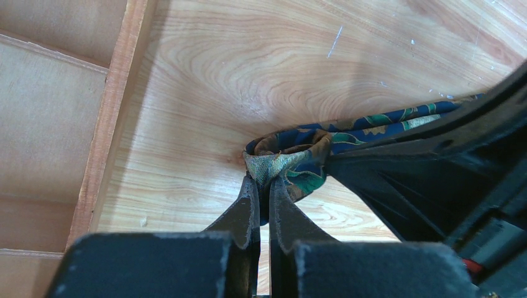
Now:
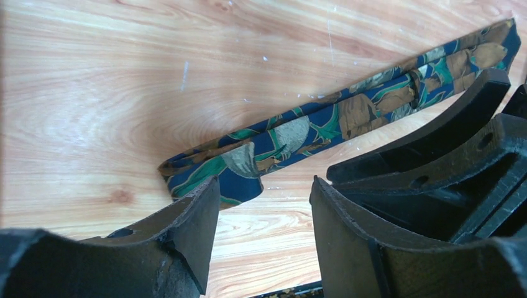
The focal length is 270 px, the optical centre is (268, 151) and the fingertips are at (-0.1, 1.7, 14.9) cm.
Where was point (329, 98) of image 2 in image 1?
[464, 100]
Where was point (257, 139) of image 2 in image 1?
[391, 128]
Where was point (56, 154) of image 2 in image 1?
[195, 97]
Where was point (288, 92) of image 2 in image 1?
[422, 85]
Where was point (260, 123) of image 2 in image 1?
[396, 112]
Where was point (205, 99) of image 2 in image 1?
[346, 71]
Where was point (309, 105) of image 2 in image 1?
[443, 103]
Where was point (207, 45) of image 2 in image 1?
[365, 12]
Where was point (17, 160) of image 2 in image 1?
[159, 95]
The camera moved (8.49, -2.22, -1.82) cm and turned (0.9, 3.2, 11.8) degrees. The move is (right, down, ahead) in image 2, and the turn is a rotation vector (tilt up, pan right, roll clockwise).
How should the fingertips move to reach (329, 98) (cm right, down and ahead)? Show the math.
Same point in image 1: (464, 100)
Lens distortion: small
Corrected for the turn = (464, 100) rotated by (-0.9, -3.2, -11.8) degrees = (428, 70)
Shift in x = 428 - 329 = 99 px
Pixels from centre = 428 - 268 = 160 px
Depth = (focal length · move right - pixels from centre · move ahead) / shift = (270 · 8.49 - 160 · (-1.82)) / 99 = (2292.3 - (-291.2)) / 99 = 2583.5 / 99 = 26.1 cm
Right of the camera = (x - centre x) · depth / focal length = (329 - 268) · 26.1 / 270 = 5.9 cm
Down from the camera = (y - centre y) · depth / focal length = (98 - 151) · 26.1 / 270 = -5.1 cm
Offset = (right, down, depth) - fingertips = (5.9, -5.1, 26.1) - (-0.1, 1.7, 14.9) = (6.0, -6.8, 11.2) cm
Between the fingers? no
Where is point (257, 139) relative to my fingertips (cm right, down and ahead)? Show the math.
Same point in image 1: (391, 128)
Lens distortion: small
Corrected for the turn = (391, 128) rotated by (-0.9, -3.2, -11.8) degrees = (366, 110)
Shift in x = 366 - 257 = 109 px
Pixels from centre = 366 - 268 = 98 px
Depth = (focal length · move right - pixels from centre · move ahead) / shift = (270 · 8.49 - 98 · (-1.82)) / 109 = (2292.3 - (-178.36)) / 109 = 2470.66 / 109 = 22.7 cm
Right of the camera = (x - centre x) · depth / focal length = (257 - 268) · 22.7 / 270 = -0.9 cm
Down from the camera = (y - centre y) · depth / focal length = (139 - 151) · 22.7 / 270 = -1.0 cm
Offset = (right, down, depth) - fingertips = (-0.9, -1.0, 22.7) - (-0.1, 1.7, 14.9) = (-0.8, -2.7, 7.8) cm
Between the fingers? no
